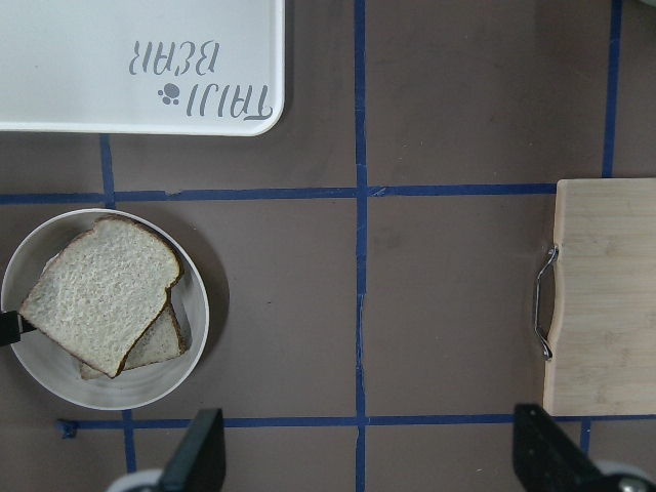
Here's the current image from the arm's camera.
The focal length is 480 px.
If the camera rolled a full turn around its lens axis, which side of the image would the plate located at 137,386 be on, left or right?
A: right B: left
B: left
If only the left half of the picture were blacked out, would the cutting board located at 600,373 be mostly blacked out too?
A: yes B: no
B: no
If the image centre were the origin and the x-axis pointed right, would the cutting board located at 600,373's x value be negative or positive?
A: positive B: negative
A: positive
